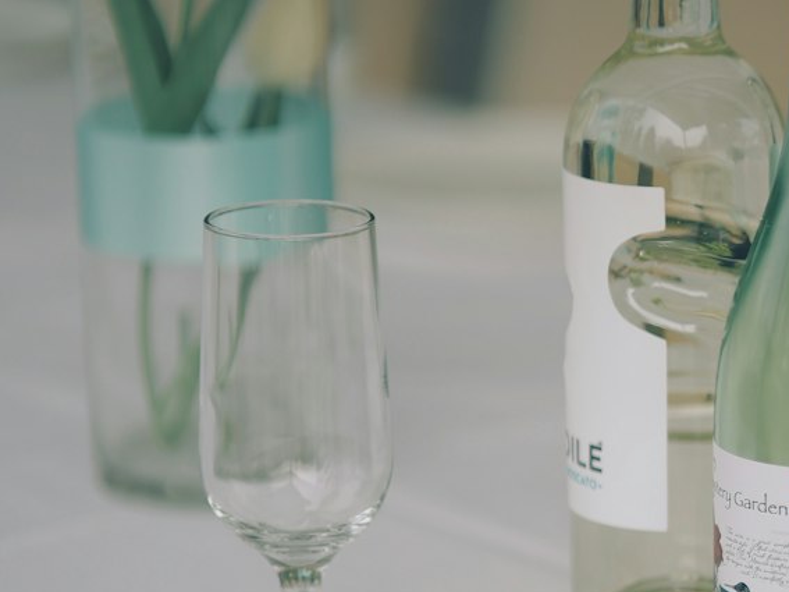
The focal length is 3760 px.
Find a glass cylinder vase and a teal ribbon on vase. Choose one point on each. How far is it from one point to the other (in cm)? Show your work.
Glass cylinder vase: at (184, 48), depth: about 156.4 cm
Teal ribbon on vase: at (191, 174), depth: about 156.0 cm
Offset across the image: about 5.3 cm
Depth offset = 156.4 - 156.0 = 0.4 cm
Distance = sqrt(offset across the image^2 + depth offset^2) = sqrt(5.3^2 + 0.4^2) = 5.3 cm
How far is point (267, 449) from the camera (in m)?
1.323
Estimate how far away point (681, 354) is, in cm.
138.6
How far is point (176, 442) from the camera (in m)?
1.598
